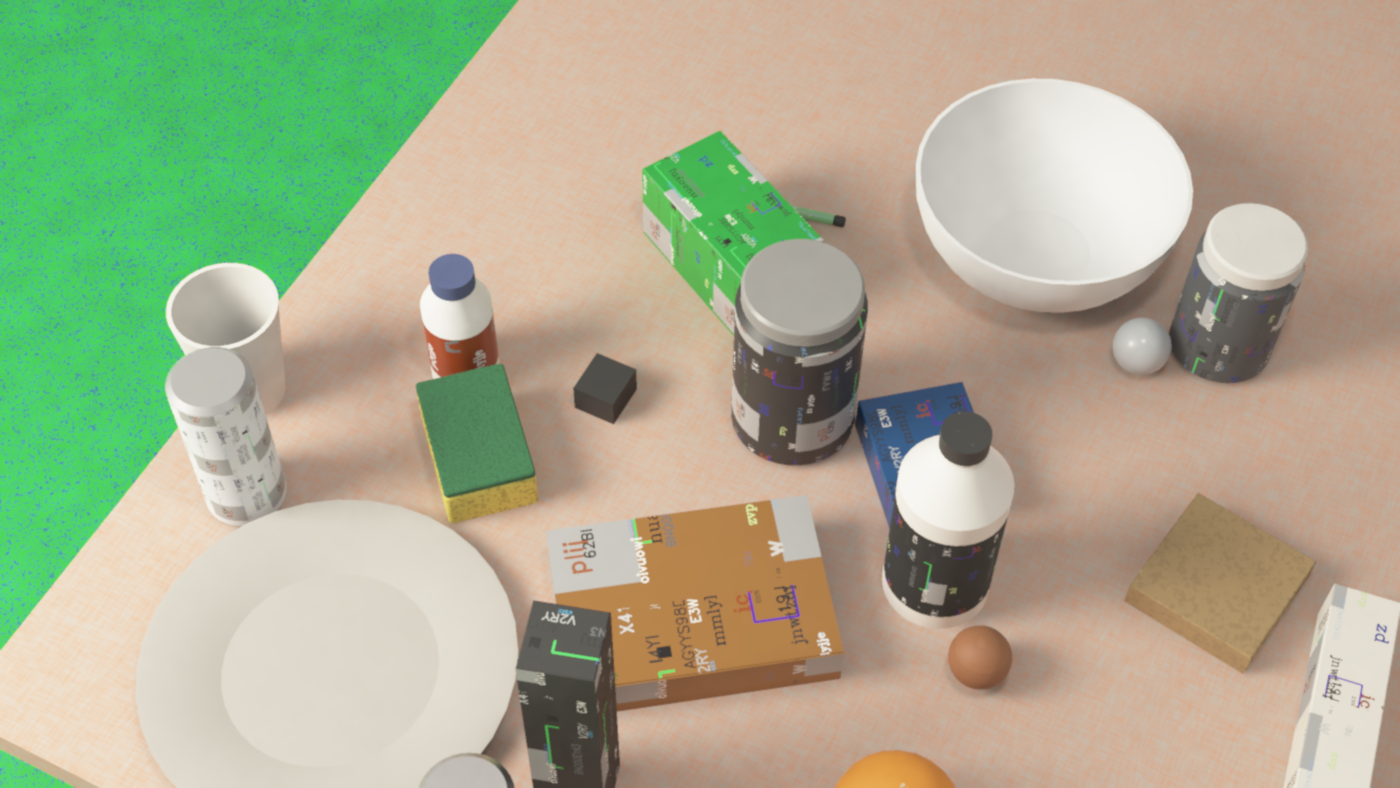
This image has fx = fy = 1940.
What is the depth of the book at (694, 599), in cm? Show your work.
Real size ≈ 12.2 cm
Edge pixels: (682, 512), (709, 697)
Apparent size = √((709 - 682)² + (697 - 512)²) = 187 px
Distance from the camera = focal length × real size / apparent size = 1940 × 12.2 / 187 = 126.6 cm
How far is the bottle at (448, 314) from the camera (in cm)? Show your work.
Real size ≈ 4.7 cm
Edge pixels: (422, 319), (492, 307)
Apparent size = √((492 - 422)² + (319 - 307)²) = 71 px
Distance from the camera = focal length × real size / apparent size = 1940 × 4.7 / 71 = 128.4 cm
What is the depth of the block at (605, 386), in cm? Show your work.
Real size ≈ 4.1 cm
Edge pixels: (593, 415), (616, 361)
Apparent size = √((616 - 593)² + (415 - 361)²) = 59 px
Distance from the camera = focal length × real size / apparent size = 1940 × 4.1 / 59 = 134.8 cm
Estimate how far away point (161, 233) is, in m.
2.386
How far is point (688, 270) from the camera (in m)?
1.393
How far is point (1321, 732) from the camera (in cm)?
115.8
